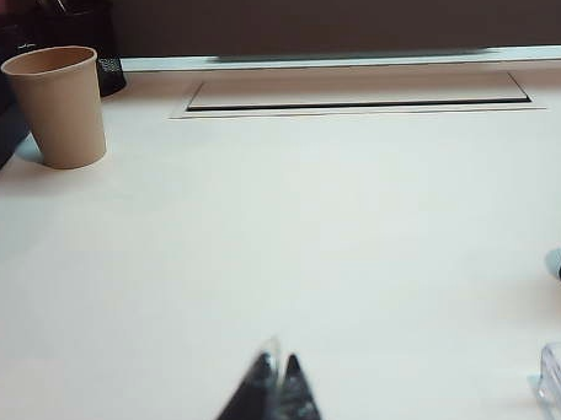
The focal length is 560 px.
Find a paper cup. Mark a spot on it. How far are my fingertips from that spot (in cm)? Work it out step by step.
Where the fingertips would meet: pixel (275, 377), depth ≈ 9.5 cm
Paper cup: pixel (57, 103), depth ≈ 46.3 cm
Ahead = object depth - fingertip depth = 46.3 - 9.5 = 36.8 cm
Right of the fingertips ≈ -21.6 cm
Down from the fingertips ≈ -7.9 cm
Total distance = √(ahead² + right² + down²) = √(36.8² + (-21.6)² + (-7.9)²) = 43.4 cm
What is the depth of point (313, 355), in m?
0.299
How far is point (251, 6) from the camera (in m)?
0.672
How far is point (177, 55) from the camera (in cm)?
70.4
